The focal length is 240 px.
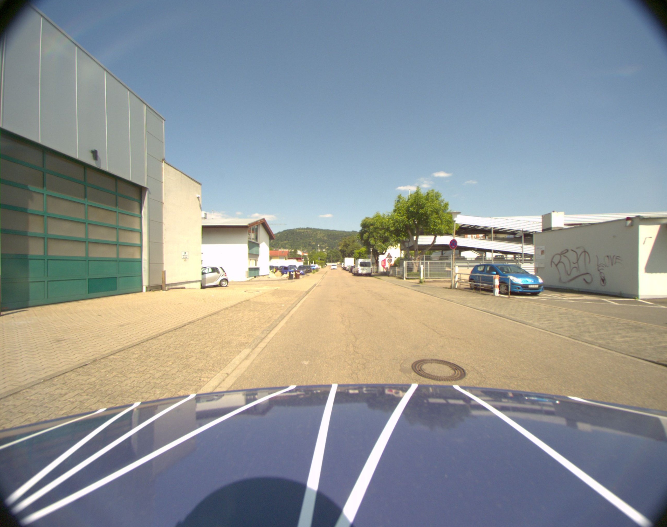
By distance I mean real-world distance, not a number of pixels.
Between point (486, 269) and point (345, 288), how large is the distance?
8.69 metres

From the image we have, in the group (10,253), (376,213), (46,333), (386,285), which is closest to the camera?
(46,333)

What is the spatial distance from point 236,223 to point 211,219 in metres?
6.09

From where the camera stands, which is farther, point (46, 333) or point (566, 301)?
point (566, 301)

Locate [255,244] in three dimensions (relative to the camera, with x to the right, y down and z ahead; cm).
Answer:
(-839, -205, 2545)

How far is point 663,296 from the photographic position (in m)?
9.09

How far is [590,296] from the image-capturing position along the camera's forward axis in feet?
35.6

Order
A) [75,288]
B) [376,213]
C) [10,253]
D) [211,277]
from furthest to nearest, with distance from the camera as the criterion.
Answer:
[376,213], [211,277], [75,288], [10,253]

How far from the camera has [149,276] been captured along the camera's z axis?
428 inches

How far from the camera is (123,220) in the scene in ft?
32.5

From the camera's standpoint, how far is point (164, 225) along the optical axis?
39.0 feet

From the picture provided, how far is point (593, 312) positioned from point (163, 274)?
16.9 meters

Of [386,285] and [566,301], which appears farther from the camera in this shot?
[386,285]

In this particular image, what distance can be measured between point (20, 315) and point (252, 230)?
62.2ft

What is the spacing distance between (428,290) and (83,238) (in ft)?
53.6

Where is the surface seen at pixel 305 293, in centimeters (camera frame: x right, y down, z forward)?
(-168, 180, 1421)

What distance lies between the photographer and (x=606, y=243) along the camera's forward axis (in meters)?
10.5

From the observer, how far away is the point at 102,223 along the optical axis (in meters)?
9.00

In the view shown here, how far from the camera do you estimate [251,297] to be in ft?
38.1

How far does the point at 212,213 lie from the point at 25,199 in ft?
67.8

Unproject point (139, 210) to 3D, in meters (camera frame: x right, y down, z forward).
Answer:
(-8.69, -2.38, 10.68)

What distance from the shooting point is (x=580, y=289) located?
38.8 ft

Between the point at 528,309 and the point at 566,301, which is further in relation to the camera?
the point at 566,301
